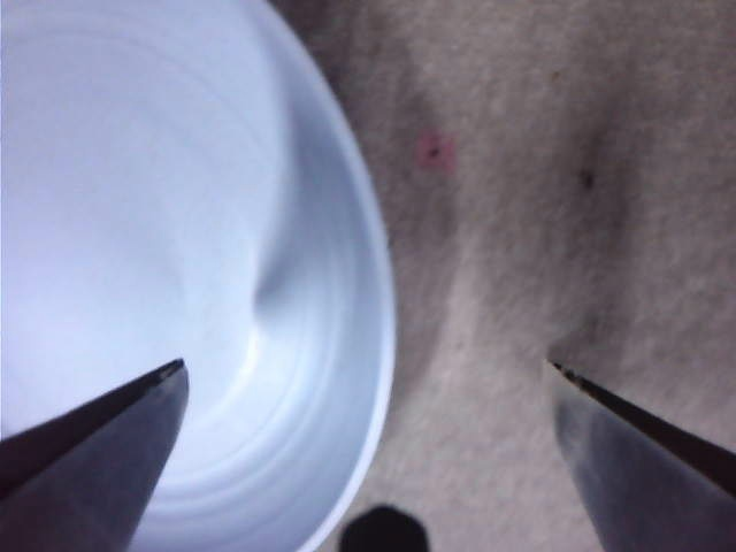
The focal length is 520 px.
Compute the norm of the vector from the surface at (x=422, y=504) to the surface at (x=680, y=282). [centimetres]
Around 9.9 centimetres

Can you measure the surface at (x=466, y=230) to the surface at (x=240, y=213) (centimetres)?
Around 6.5 centimetres

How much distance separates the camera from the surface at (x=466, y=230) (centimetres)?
Around 13.9 centimetres

